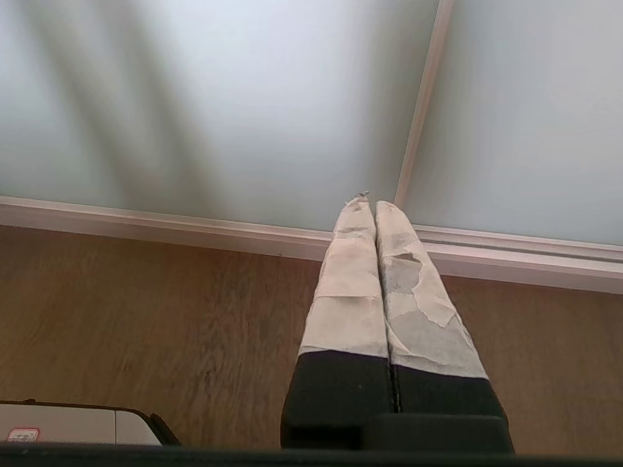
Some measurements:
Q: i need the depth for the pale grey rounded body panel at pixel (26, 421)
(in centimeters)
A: 65.8 cm.
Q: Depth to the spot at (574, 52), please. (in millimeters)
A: 440 mm.
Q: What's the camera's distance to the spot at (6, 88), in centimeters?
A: 62.4 cm.
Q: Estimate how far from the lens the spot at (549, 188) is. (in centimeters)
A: 61.7 cm.
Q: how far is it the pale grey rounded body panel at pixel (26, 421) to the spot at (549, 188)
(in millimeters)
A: 879 mm.
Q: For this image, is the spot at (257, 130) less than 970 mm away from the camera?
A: Yes.
